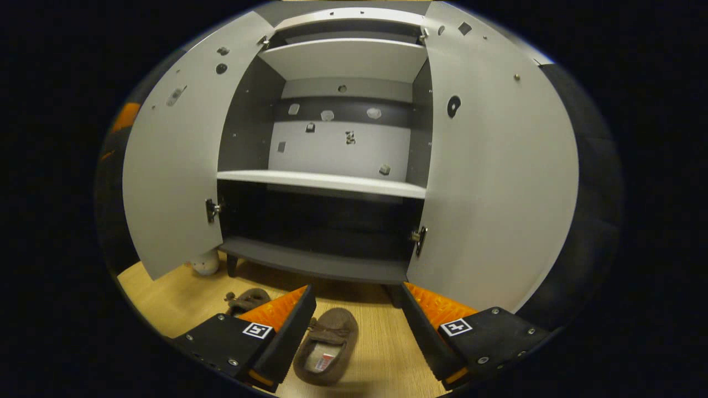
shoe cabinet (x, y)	(332, 182)
